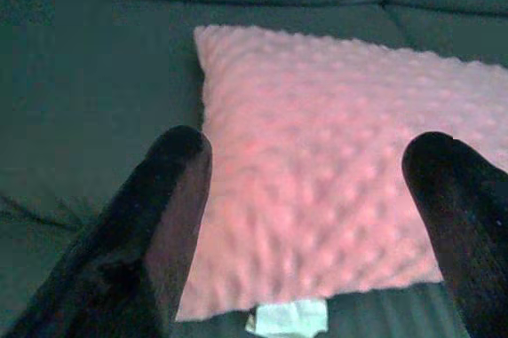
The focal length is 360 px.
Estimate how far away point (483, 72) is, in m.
0.30
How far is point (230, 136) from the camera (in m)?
0.25
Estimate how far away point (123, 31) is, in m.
0.36
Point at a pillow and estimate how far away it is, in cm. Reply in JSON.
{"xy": [353, 177], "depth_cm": 22.4}
